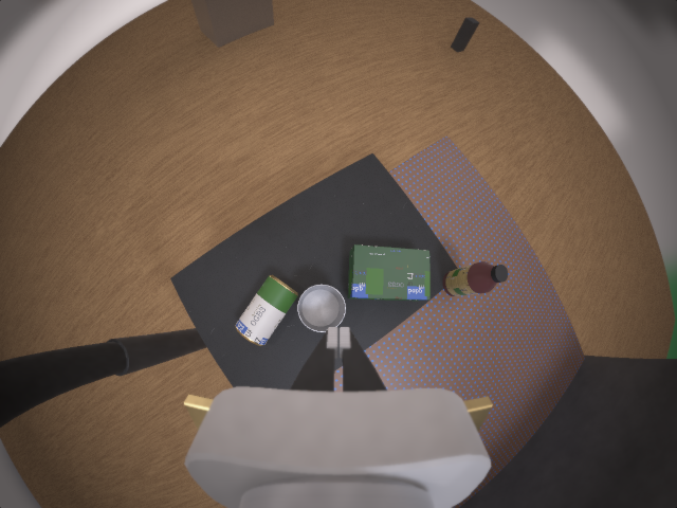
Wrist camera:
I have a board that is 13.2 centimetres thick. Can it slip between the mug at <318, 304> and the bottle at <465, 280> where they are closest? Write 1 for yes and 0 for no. 1
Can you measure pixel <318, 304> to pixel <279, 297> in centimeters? About 9.1 centimetres
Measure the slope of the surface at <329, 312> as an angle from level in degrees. About 0 degrees
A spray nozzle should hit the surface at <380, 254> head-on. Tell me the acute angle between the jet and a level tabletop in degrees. About 90 degrees
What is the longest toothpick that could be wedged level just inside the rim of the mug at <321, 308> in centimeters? About 7.7 centimetres
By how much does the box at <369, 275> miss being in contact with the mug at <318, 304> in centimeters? About 1.8 centimetres
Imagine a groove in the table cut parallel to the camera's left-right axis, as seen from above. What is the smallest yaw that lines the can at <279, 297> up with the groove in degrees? About 56 degrees
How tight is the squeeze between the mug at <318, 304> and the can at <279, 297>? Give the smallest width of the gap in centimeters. About 0.9 centimetres
